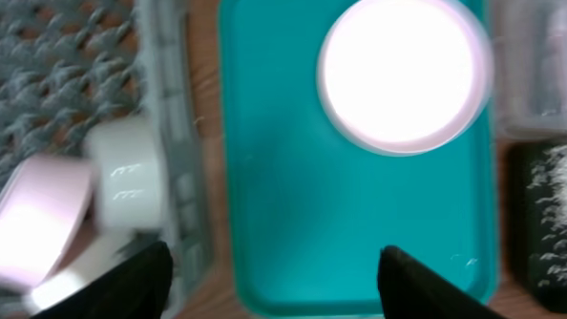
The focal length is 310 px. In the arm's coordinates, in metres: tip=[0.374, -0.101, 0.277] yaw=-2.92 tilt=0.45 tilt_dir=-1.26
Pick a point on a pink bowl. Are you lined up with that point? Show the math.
Pink bowl: pixel (30, 228)
Going straight down, the gripper lands at: (284, 173)
Error right in the image ~ -0.186 m
Error up in the image ~ -0.030 m
Image right, in the arm's axes = (cos(yaw), sin(yaw)) = (cos(-2.92), sin(-2.92)) = (-0.976, -0.220)
Image up, in the arm's axes = (-sin(yaw), cos(yaw)) = (0.220, -0.976)
Move = error right * image right + error up * image up = -0.186 * (-0.976, -0.220) + (-0.030) * (0.220, -0.976) = (0.175, 0.070) m
Target = tip + move = (0.374, -0.101) + (0.175, 0.070) = (0.549, -0.031) m
Length of the move = sqrt(0.175**2 + 0.070**2) = 0.188 m
Lined up (within 0.02 m)? 0.188 >= 0.02, so no
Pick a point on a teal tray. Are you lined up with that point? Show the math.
Teal tray: pixel (330, 201)
Going straight down, the gripper lands at: (284, 173)
Error right in the image ~ 0.055 m
Error up in the image ~ -0.032 m
Image right, in the arm's axes = (cos(yaw), sin(yaw)) = (cos(-2.92), sin(-2.92)) = (-0.976, -0.220)
Image up, in the arm's axes = (-sin(yaw), cos(yaw)) = (0.220, -0.976)
Move = error right * image right + error up * image up = 0.055 * (-0.976, -0.220) + (-0.032) * (0.220, -0.976) = (-0.061, 0.019) m
Target = tip + move = (0.374, -0.101) + (-0.061, 0.019) = (0.313, -0.082) m
Length of the move = sqrt((-0.061)**2 + 0.019**2) = 0.064 m
Lined up (within 0.02 m)? 0.064 >= 0.02, so no
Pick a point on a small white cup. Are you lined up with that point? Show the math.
Small white cup: pixel (123, 147)
Going straight down, the gripper lands at: (284, 173)
Error right in the image ~ -0.135 m
Error up in the image ~ 0.030 m
Image right, in the arm's axes = (cos(yaw), sin(yaw)) = (cos(-2.92), sin(-2.92)) = (-0.976, -0.220)
Image up, in the arm's axes = (-sin(yaw), cos(yaw)) = (0.220, -0.976)
Move = error right * image right + error up * image up = -0.135 * (-0.976, -0.220) + 0.030 * (0.220, -0.976) = (0.138, 0.000) m
Target = tip + move = (0.374, -0.101) + (0.138, 0.000) = (0.512, -0.101) m
Length of the move = sqrt(0.138**2 + 0.000**2) = 0.138 m
Lined up (within 0.02 m)? 0.138 >= 0.02, so no
